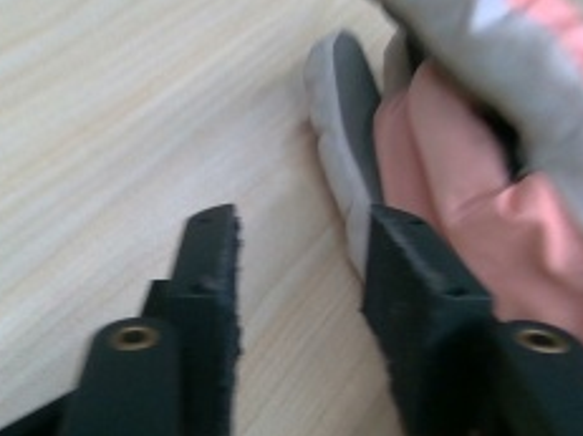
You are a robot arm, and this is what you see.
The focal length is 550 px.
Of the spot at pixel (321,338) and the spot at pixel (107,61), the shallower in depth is the spot at pixel (321,338).
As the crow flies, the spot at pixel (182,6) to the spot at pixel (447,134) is 0.144 meters.
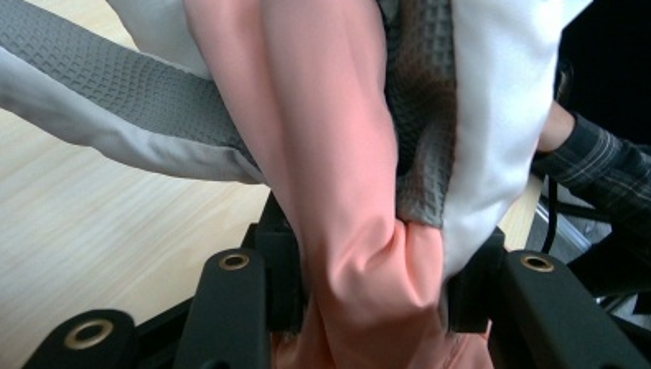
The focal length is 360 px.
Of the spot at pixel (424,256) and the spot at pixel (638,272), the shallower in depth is the spot at pixel (424,256).
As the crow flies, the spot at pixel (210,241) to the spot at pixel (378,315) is 0.209 meters.
